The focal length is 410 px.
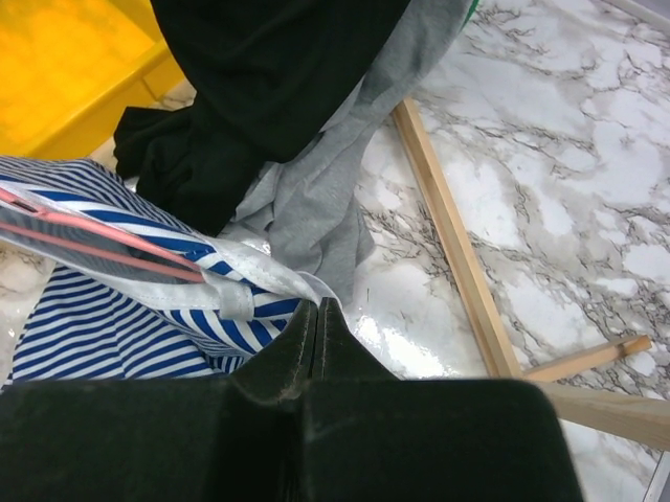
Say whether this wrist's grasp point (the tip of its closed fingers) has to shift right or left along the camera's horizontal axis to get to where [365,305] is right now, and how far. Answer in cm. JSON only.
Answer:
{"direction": "right", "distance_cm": 3.2}

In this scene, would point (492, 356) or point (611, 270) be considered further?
point (611, 270)

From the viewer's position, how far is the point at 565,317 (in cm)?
38.3

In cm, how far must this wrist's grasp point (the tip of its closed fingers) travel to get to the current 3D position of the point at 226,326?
4.7

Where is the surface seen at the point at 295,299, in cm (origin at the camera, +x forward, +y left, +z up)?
(16.1, 1.6, -1.8)

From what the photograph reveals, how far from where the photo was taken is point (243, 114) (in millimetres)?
316

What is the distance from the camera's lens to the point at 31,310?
0.374 m

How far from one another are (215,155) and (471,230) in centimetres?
24.9

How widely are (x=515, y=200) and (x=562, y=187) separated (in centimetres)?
5.3

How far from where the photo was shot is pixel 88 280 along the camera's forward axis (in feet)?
1.159

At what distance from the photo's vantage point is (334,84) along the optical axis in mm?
313

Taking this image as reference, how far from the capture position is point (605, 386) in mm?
369

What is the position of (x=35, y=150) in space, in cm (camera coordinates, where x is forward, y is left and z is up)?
(34.7, 25.9, 8.8)

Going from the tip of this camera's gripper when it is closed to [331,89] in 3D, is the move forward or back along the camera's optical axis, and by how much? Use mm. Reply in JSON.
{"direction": "forward", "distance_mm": 165}

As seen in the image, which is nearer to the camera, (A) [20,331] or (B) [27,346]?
(B) [27,346]

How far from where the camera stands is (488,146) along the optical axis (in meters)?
0.427

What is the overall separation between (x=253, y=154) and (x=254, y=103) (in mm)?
41

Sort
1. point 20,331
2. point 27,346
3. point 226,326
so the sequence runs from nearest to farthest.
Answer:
1. point 226,326
2. point 27,346
3. point 20,331

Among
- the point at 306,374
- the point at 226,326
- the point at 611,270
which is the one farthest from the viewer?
the point at 611,270

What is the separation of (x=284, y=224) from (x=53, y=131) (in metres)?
0.214

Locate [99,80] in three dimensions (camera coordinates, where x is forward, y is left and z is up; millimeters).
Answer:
(433, 253, 185)

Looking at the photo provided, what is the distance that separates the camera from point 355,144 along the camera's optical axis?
1.301 ft

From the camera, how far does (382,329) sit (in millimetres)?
377

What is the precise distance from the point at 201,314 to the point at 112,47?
1.351 feet

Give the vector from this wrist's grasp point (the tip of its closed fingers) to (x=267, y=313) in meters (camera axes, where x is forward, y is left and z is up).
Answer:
(0.017, 0.022, -0.005)

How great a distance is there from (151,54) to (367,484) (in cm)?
43.2
